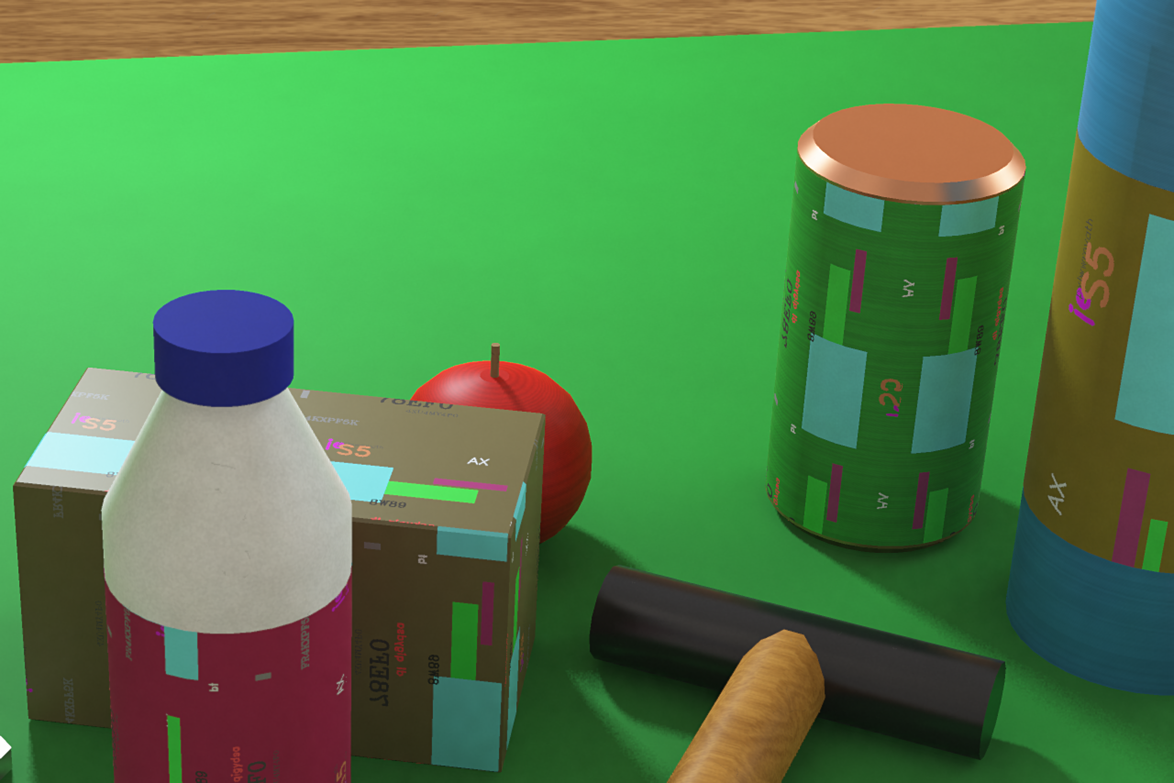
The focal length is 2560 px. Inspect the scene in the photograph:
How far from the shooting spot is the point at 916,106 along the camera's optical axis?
0.764m

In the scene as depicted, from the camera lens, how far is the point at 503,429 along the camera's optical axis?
26.72 inches

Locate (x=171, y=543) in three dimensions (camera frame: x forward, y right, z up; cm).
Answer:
(54.9, -8.9, -3.3)

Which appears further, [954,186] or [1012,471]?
[1012,471]

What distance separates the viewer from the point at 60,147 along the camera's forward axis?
1.009 metres

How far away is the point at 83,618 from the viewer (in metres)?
0.659

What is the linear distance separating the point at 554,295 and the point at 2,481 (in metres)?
0.222

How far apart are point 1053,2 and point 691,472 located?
2357 mm

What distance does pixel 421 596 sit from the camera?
64.4cm

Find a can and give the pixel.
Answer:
(891, 325)

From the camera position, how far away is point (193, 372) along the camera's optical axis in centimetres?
54.0

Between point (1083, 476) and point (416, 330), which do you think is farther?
point (416, 330)

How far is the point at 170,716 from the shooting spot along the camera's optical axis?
568 mm

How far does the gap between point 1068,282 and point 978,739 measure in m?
0.124

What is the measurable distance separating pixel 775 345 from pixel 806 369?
137 millimetres

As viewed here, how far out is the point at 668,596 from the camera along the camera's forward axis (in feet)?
2.290

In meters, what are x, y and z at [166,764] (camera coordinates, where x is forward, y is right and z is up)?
(0.575, -0.095, -0.084)

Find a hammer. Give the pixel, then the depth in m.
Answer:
(789, 675), 0.670 m

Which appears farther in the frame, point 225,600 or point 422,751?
point 422,751
